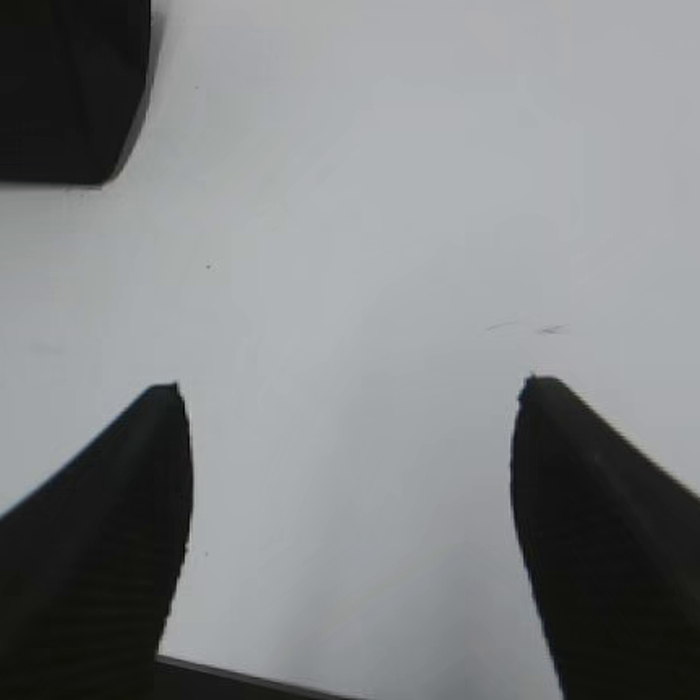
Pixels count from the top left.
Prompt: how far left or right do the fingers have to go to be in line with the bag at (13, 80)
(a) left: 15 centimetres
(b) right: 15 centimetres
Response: (a) left: 15 centimetres

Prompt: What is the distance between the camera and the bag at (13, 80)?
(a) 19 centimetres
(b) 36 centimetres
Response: (b) 36 centimetres

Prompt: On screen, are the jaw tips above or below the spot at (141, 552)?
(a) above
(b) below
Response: (a) above

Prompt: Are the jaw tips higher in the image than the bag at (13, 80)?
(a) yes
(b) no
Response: (b) no

